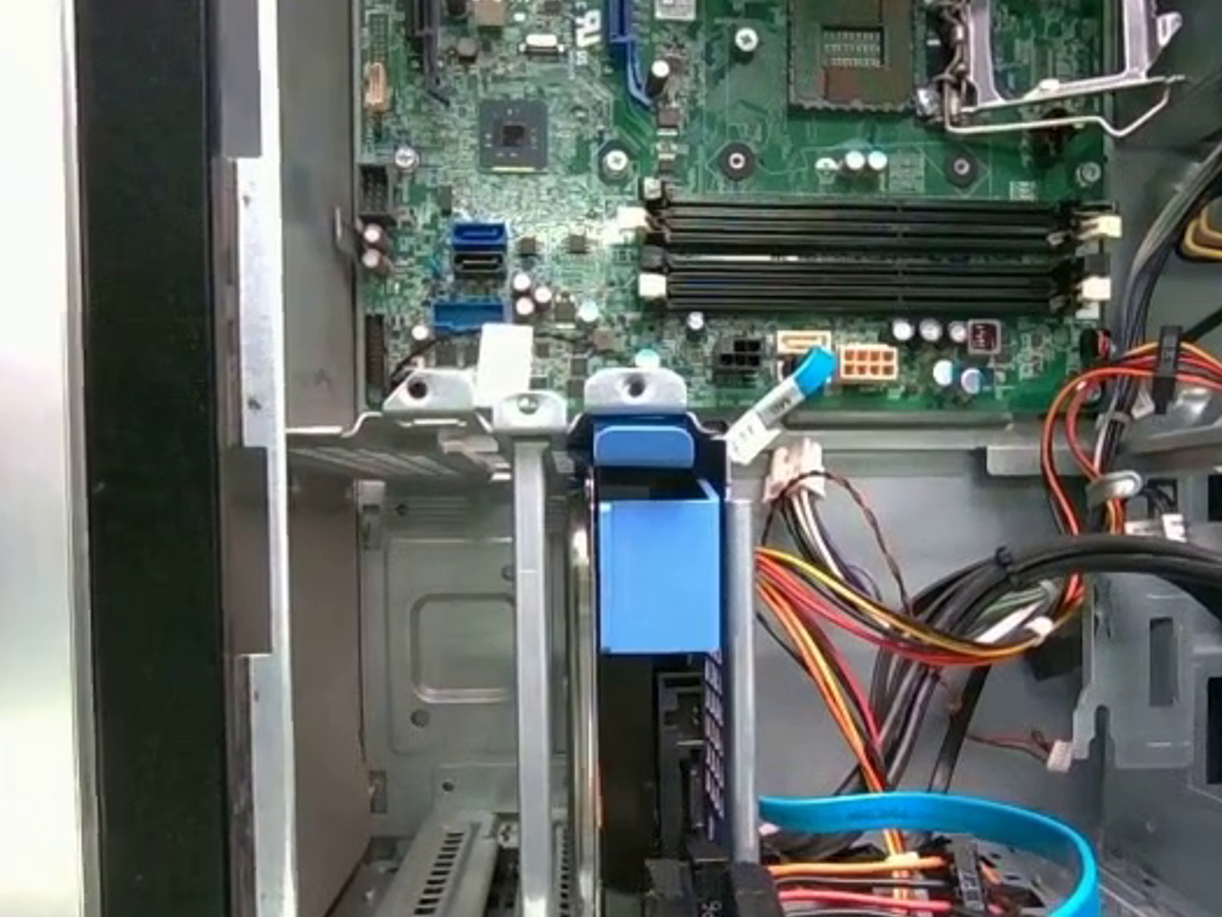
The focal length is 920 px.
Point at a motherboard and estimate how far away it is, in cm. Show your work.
Position in the image: (699, 175)
Edges: (359, 195), (1106, 195)
Apparent size = 1106 - 359 = 747 px
Actual size ~ 24.4 cm
Distance from the camera = focal length * actual size / apparent size = 920 * 24.4 / 747 = 30.1 cm
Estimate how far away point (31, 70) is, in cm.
29.4
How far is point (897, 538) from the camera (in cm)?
31.6
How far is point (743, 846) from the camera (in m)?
0.16
